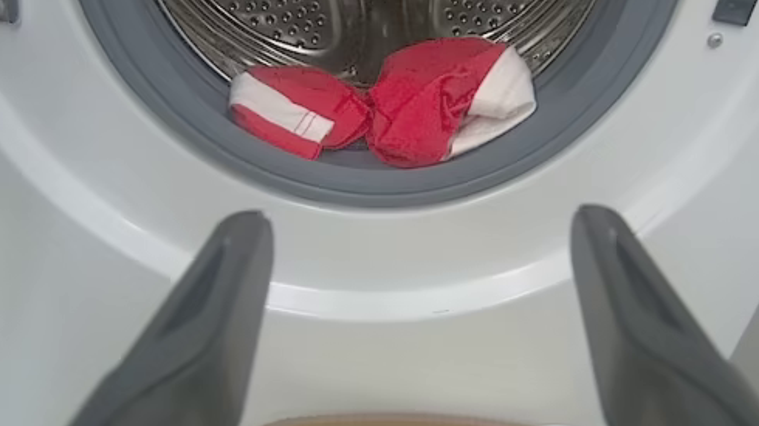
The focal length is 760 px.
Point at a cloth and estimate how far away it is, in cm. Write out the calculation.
Position in the image: (456, 90)
Edge pixels: (372, 111), (532, 88)
Size in the image = √((532 - 372)² + (111 - 88)²) = 162 px
Real size ≈ 10.7 cm
Distance from the camera = focal length × real size / size in the image = 760 × 10.7 / 162 = 50.2 cm
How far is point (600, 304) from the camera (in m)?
0.091
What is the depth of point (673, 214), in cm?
48.3
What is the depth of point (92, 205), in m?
0.465
